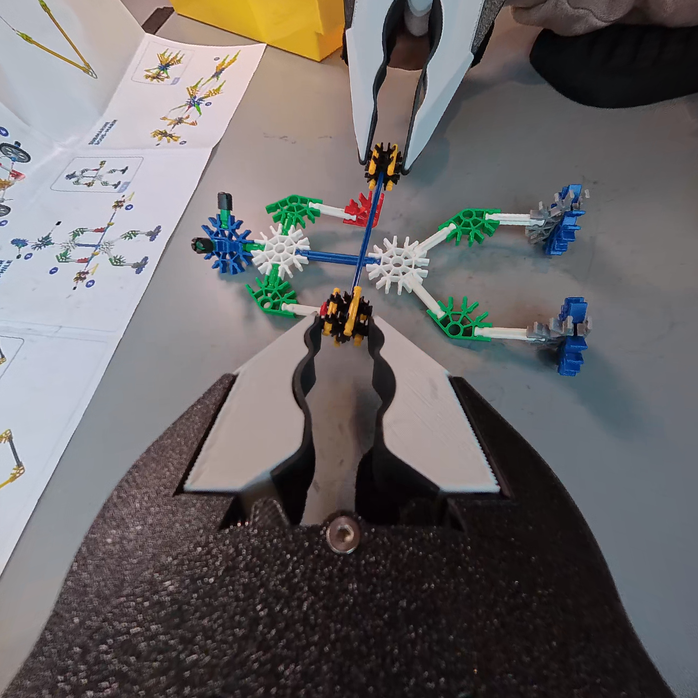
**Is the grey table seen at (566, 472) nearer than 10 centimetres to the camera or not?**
no

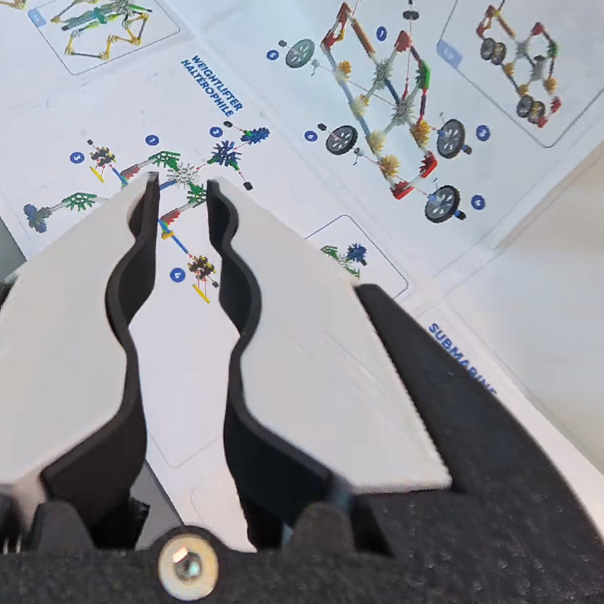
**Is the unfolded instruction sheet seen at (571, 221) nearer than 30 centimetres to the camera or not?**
yes

